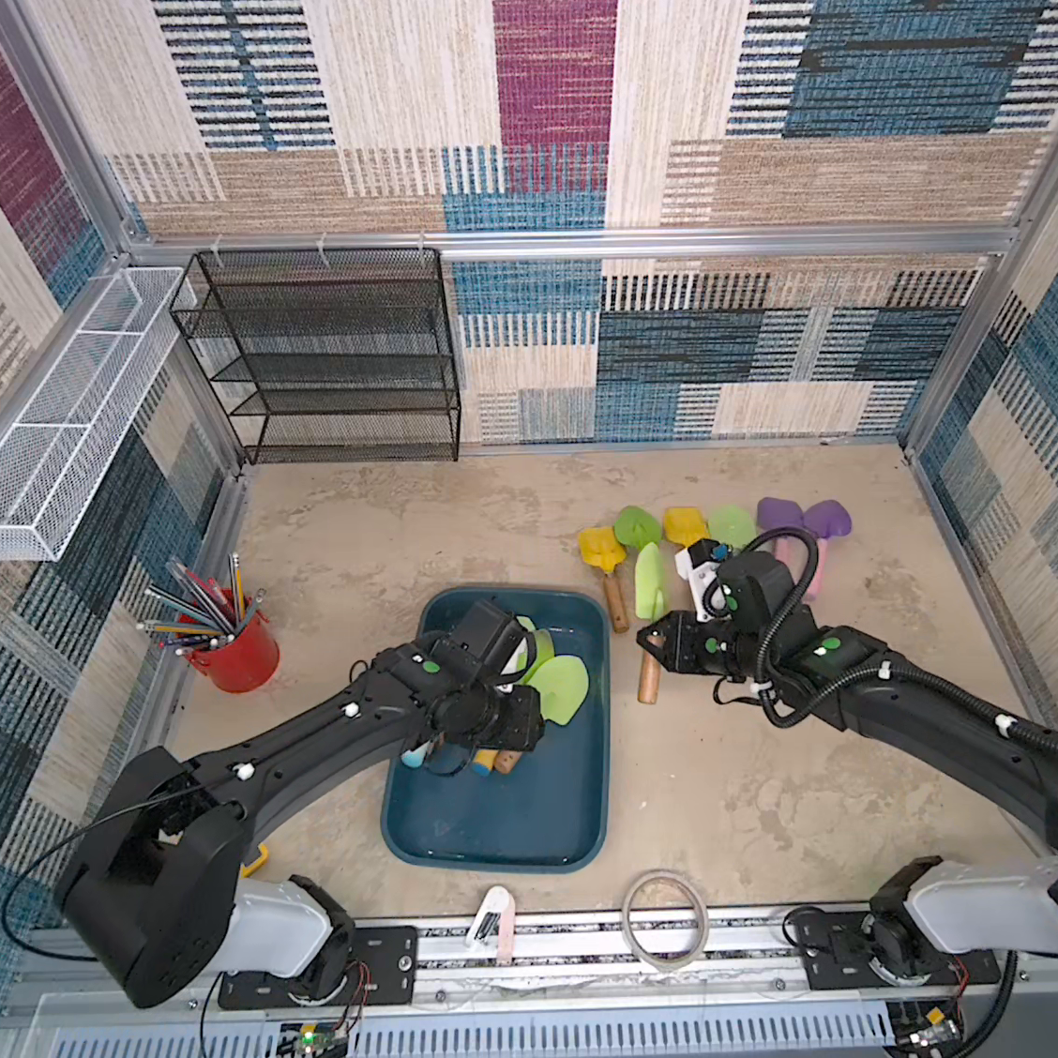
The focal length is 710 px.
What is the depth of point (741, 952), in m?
0.767
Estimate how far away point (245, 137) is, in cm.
85.6
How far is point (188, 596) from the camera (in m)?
0.893
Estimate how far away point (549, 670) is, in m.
0.961
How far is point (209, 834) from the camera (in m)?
0.423
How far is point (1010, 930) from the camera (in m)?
0.548
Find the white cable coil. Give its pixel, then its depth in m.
(661, 967), 0.746 m
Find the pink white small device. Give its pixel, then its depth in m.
(492, 931), 0.758 m
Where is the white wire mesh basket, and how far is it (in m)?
(30, 496), 0.718 m
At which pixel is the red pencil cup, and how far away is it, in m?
(249, 660), 0.973 m
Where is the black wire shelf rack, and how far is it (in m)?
(305, 353), 1.110 m
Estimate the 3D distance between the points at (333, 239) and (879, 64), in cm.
69.0
